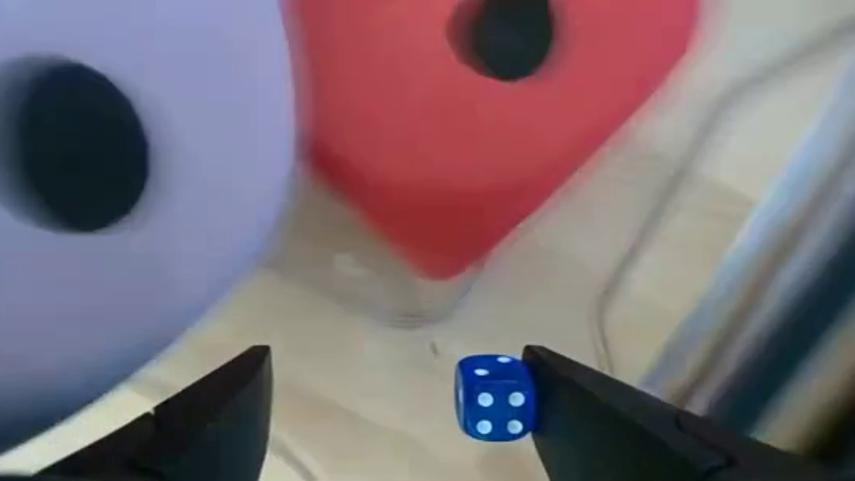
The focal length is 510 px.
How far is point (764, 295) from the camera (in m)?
0.188
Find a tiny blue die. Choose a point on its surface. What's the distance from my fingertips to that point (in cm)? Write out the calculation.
Where the fingertips would meet: pixel (405, 371), depth ≈ 10.9 cm
Tiny blue die: pixel (496, 396), depth ≈ 9.4 cm
Forward = object depth − fingertip depth = 9.4 − 10.9 = -1.5 cm
Right of the fingertips ≈ 1.5 cm
Down from the fingertips ≈ 0.2 cm
Distance = √(forward² + right² + down²) = √((-1.5)² + 1.5² + 0.2²) = 2.1 cm
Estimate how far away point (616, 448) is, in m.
0.075
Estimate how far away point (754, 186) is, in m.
0.180
